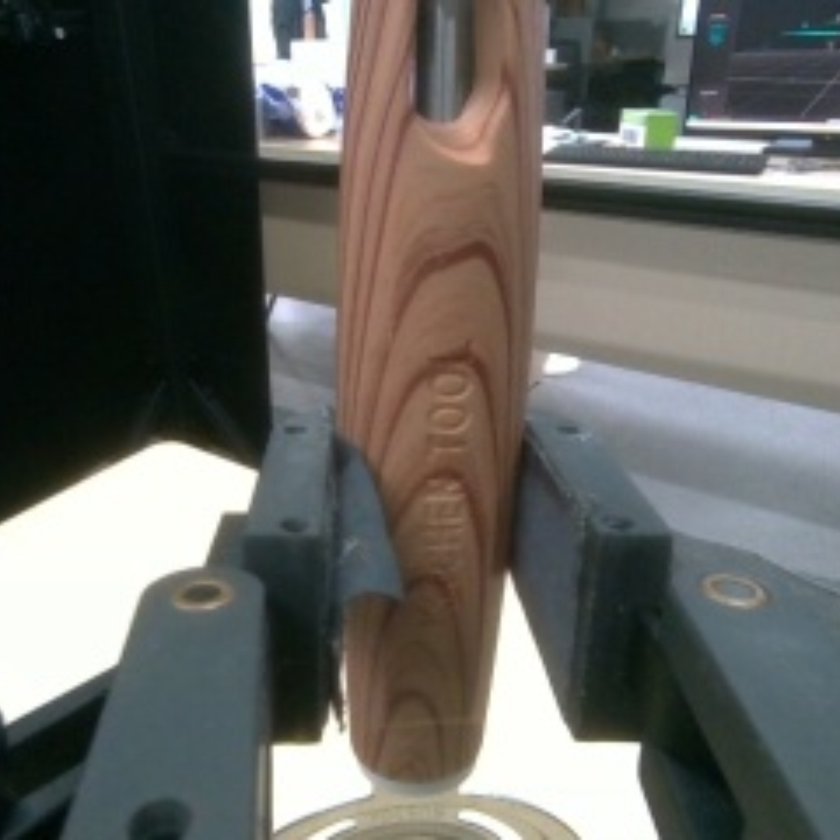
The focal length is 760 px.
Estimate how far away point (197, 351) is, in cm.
148.6
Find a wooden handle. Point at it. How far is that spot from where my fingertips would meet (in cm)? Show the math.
Where the fingertips would meet: at (415, 463), depth ≈ 11.2 cm
Wooden handle: at (442, 180), depth ≈ 8.2 cm
Ahead = object depth − fingertip depth = 8.2 − 11.2 = -3.0 cm
Right of the fingertips ≈ 0.1 cm
Down from the fingertips ≈ -3.2 cm
Total distance = √(ahead² + right² + down²) = √((-3.0)² + 0.1² + (-3.2)²) = 4.4 cm
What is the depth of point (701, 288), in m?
1.270
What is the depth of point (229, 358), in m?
1.481
